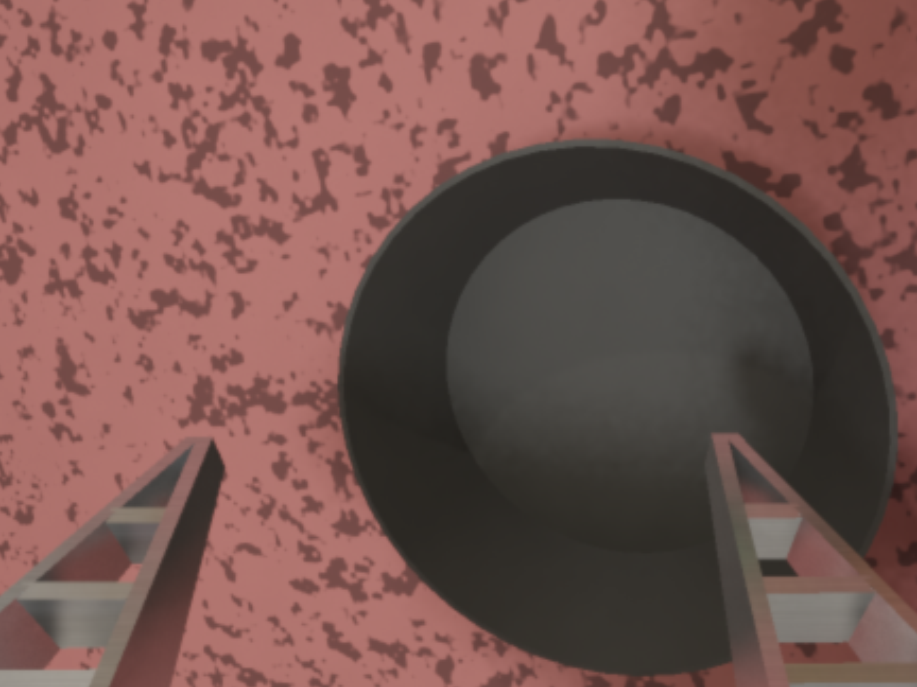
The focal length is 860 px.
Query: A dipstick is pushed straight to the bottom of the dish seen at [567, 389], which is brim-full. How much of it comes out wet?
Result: around 2.2 cm
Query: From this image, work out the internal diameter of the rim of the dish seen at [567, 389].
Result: around 9.2 cm
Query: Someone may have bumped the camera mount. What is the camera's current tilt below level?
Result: around 62 deg
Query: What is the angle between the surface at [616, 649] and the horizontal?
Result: around 64 deg
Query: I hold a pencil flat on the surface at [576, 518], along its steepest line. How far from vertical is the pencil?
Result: around 90 deg
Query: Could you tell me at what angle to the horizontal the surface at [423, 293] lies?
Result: around 64 deg
